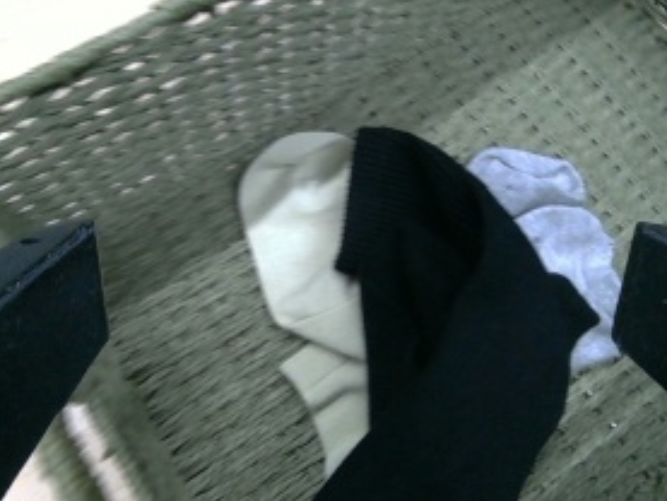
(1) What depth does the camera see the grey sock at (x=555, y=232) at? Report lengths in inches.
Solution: ~10.0 in
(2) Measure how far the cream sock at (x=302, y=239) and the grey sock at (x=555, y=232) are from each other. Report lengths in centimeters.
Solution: ~12.4 cm
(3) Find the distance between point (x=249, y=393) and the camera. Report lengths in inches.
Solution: ~9.9 in
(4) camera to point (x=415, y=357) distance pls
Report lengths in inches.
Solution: ~9.3 in
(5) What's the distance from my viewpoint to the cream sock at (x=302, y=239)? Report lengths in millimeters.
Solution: ~267 mm
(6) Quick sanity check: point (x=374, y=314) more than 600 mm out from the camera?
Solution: no
